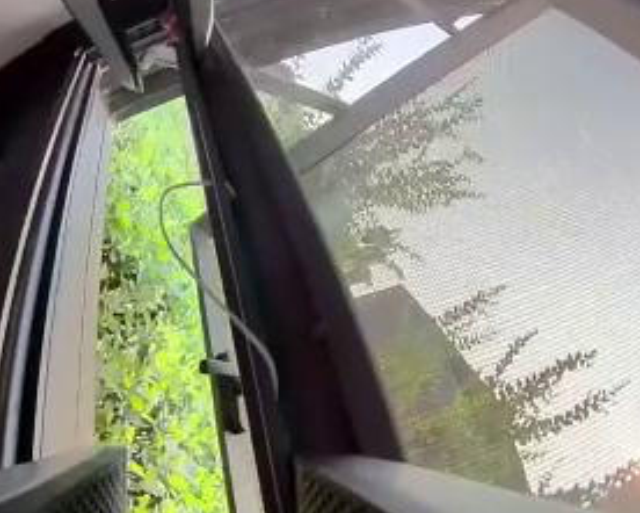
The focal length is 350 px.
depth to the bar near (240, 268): 4.8 in
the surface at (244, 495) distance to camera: 15.0 in
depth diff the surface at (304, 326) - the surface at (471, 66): -17.0 in
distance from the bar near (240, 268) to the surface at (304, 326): 1.2 in
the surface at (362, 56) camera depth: 21.0 in
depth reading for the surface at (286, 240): 5.0 in
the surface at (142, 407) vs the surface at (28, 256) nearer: the surface at (28, 256)
